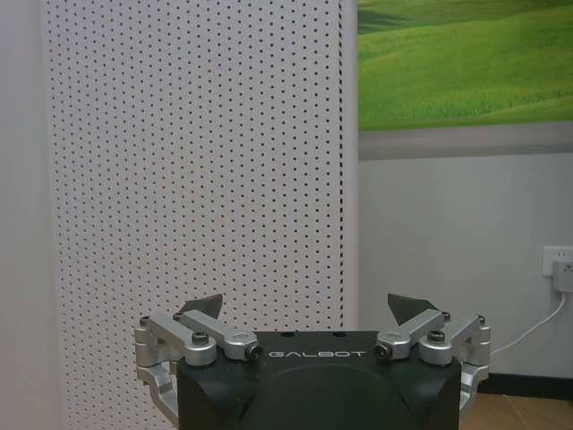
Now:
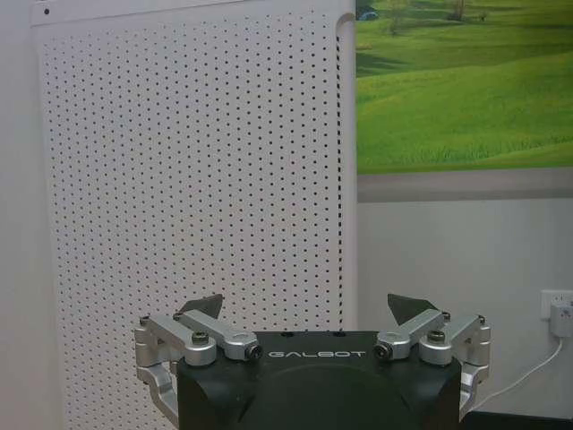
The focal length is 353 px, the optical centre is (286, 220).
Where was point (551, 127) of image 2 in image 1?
[553, 81]
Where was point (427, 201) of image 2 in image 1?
[428, 157]
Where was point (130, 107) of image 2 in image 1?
[131, 25]
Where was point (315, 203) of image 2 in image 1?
[317, 116]
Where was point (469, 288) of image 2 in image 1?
[471, 245]
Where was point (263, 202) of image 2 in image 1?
[265, 115]
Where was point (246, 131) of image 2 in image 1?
[248, 44]
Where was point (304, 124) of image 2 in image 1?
[307, 36]
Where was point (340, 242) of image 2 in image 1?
[342, 156]
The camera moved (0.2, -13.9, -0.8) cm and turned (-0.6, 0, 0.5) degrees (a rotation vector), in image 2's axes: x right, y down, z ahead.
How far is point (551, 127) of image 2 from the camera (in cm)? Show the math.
Same point in image 1: (553, 81)
Lens distortion: small
With the camera's turn undone = (553, 81) rotated by (0.6, 0, -0.5) degrees = (553, 74)
Disparity in y = 74 - 127 = -53 px
Pixels from centre = 74 - 220 = -146 px
Depth = (focal length · move down - pixels from centre · move ahead) / disparity = (353 · (-13.9) - (-146) · (-0.8)) / (-53) = (-4906.7 - 116.8) / (-53) = -5023.5 / (-53) = 94.8 cm
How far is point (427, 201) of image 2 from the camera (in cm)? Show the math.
Same point in image 1: (428, 157)
Lens distortion: small
With the camera's turn undone = (428, 157) rotated by (0.6, 0, -0.5) degrees = (428, 152)
Disparity in y = 152 - 201 = -49 px
Pixels from centre = 152 - 220 = -68 px
Depth = (focal length · move down - pixels from centre · move ahead) / disparity = (353 · (-13.9) - (-68) · (-0.8)) / (-49) = (-4906.7 - 54.4) / (-49) = -4961.1 / (-49) = 101.2 cm
